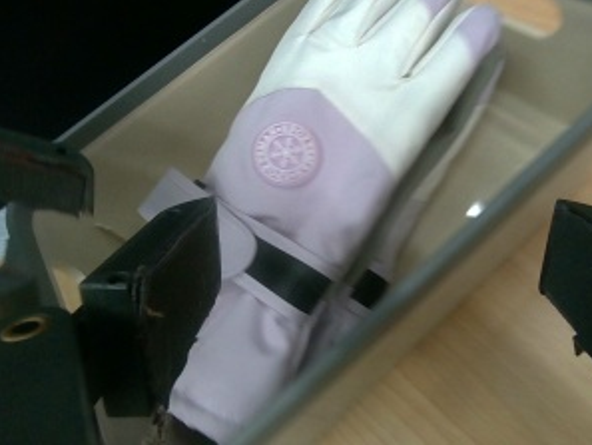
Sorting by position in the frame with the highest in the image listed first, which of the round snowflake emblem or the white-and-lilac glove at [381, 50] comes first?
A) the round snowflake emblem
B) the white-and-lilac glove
B
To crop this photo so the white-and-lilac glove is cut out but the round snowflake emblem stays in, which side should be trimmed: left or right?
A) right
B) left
A
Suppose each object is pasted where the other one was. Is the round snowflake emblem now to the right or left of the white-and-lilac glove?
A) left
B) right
B
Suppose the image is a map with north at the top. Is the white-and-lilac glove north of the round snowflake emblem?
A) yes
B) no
A
